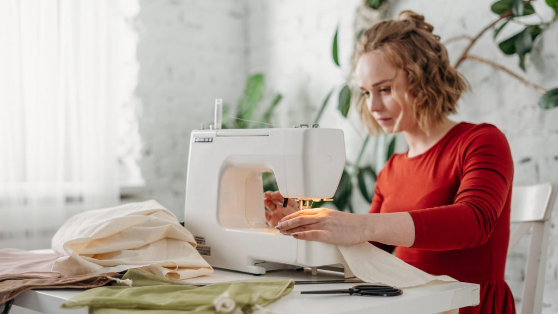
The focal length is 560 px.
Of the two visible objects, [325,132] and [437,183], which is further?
[437,183]

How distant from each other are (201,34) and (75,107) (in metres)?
1.00

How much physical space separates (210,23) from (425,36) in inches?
81.0

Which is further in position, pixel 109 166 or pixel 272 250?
pixel 109 166

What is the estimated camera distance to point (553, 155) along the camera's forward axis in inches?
87.5

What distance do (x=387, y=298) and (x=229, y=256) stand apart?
19.9 inches

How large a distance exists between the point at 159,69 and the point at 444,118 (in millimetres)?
2006

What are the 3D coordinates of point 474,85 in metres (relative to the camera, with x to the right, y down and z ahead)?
(0.88, -0.32, 2.51)

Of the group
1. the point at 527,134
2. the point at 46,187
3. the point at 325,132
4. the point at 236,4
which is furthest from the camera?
the point at 236,4

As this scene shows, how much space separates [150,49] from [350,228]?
2.36 m

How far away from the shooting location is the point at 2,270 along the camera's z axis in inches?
52.0

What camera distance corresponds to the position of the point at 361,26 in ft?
9.62

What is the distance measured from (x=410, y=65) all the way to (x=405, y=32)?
0.12 metres

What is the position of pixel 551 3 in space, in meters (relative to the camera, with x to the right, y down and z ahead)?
(0.99, -0.56, 2.03)

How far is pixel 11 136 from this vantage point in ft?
8.86

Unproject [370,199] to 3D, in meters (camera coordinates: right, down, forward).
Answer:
(0.47, 0.22, 2.89)

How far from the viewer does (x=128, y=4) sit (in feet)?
10.7

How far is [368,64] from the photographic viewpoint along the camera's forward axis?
1809 millimetres

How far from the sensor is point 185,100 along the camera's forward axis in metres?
3.48

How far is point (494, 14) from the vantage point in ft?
7.98

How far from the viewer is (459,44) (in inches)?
101

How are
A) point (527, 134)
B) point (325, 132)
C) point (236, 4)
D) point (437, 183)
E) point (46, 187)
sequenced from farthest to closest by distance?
point (236, 4), point (46, 187), point (527, 134), point (437, 183), point (325, 132)

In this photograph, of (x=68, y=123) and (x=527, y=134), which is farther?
(x=68, y=123)
